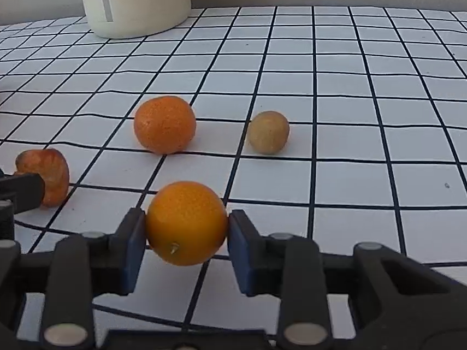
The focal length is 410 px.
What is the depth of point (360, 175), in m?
0.221
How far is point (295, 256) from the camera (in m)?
0.086
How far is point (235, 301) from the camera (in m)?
0.164
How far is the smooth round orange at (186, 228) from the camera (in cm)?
14.5
